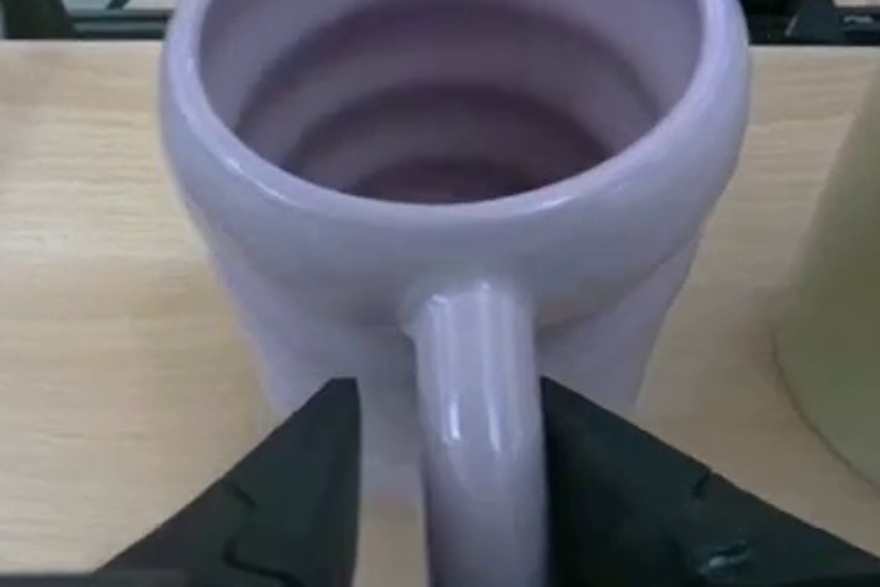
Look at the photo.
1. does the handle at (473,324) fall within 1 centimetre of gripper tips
No
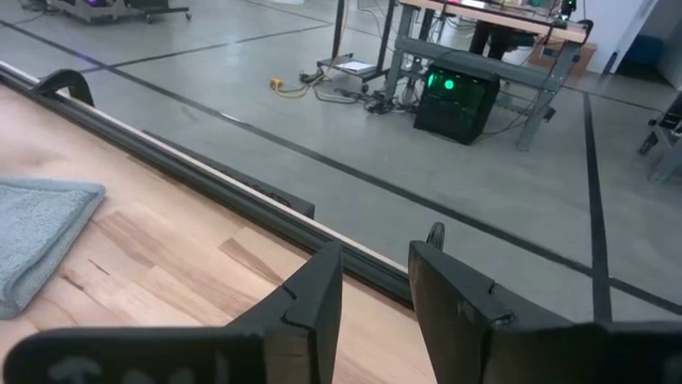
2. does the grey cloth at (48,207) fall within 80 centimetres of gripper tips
Yes
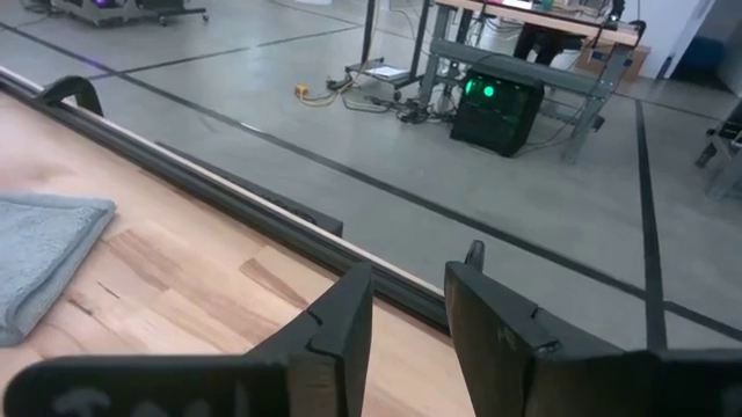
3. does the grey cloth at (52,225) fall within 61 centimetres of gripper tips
Yes
